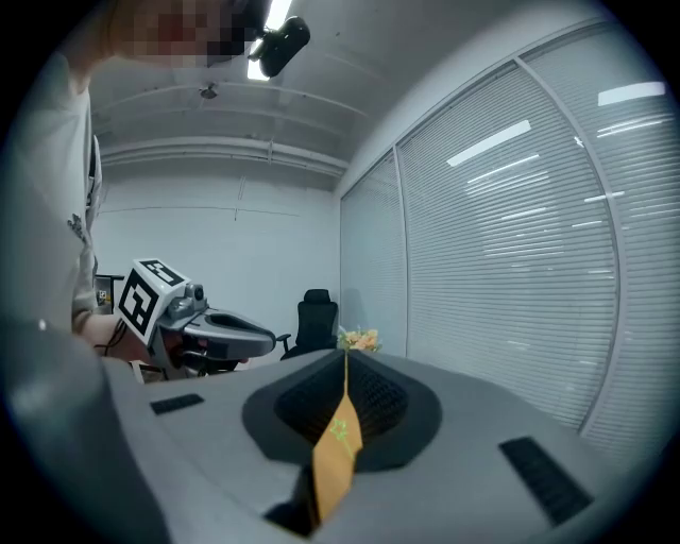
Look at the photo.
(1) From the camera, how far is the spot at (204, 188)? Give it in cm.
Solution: That's 162.0 cm.
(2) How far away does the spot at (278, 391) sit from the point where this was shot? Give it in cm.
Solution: About 5.3 cm from the camera.
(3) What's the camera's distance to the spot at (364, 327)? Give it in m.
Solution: It's roughly 1.486 m from the lens.
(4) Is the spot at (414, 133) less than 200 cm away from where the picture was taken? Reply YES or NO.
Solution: YES
